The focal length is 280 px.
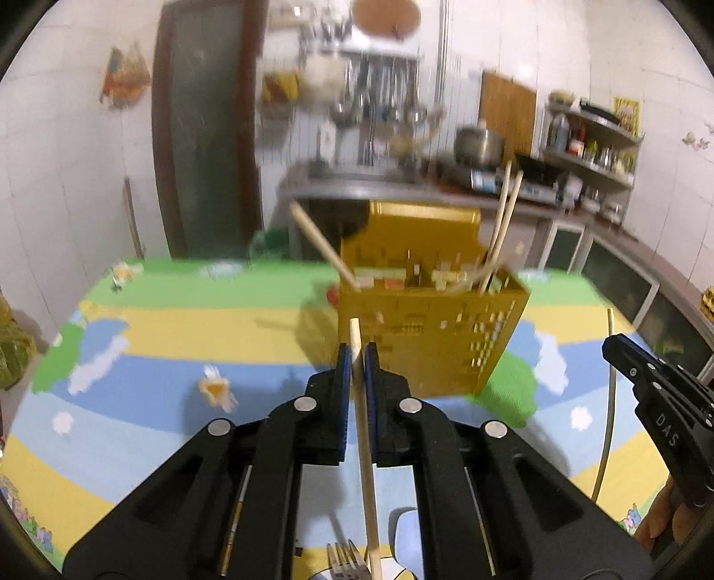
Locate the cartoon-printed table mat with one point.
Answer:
(179, 348)

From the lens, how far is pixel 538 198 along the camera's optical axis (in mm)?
1041

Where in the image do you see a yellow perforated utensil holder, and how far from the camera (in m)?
(429, 321), 0.196 m

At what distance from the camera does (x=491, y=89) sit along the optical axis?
115.6 cm

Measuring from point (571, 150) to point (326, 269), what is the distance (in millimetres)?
1798

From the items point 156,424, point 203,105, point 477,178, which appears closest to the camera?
point 156,424

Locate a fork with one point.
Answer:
(346, 560)

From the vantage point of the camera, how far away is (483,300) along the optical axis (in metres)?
0.189

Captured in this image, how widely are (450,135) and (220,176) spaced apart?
128.6 cm

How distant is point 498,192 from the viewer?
99.1 centimetres

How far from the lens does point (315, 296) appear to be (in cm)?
38.3

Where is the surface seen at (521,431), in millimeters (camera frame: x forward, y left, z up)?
(214, -167, -150)

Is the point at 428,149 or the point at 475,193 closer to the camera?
the point at 475,193

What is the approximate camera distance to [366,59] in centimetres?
100.1

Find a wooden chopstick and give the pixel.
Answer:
[364,428]

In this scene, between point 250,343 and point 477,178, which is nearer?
point 250,343

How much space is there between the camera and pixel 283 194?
0.828 metres

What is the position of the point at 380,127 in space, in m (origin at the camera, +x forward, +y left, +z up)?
(1.218, -0.118, 0.780)

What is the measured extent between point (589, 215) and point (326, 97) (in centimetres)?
163.4

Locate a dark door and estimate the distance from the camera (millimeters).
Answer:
(205, 130), 1137 millimeters

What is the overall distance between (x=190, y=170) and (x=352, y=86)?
0.976 m

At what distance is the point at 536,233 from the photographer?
1142 mm
